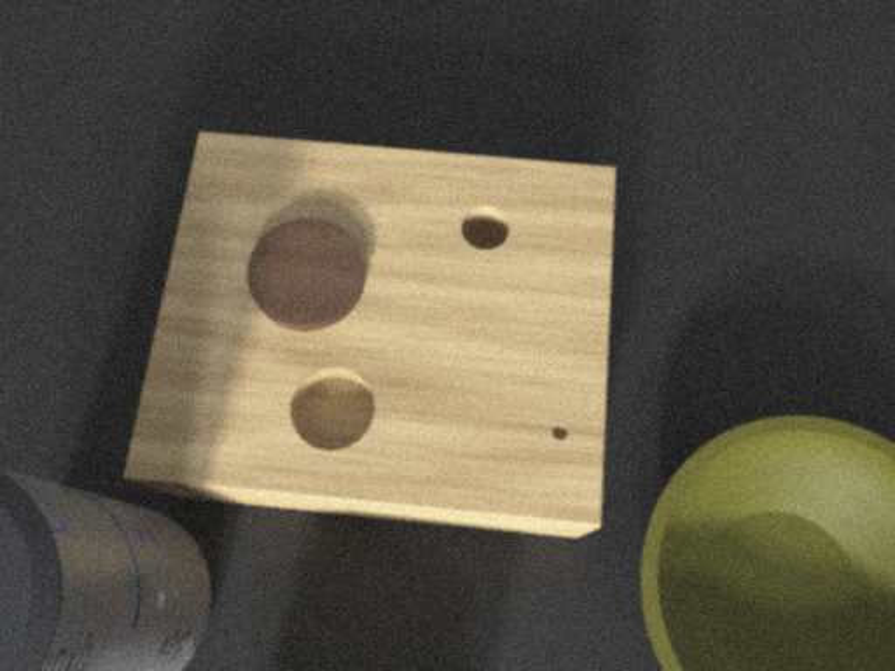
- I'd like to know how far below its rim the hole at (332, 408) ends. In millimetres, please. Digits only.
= 14
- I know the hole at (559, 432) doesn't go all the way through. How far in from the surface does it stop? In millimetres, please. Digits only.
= 4
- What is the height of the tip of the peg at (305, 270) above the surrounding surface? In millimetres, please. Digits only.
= 6
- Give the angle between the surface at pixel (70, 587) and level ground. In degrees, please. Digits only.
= 90
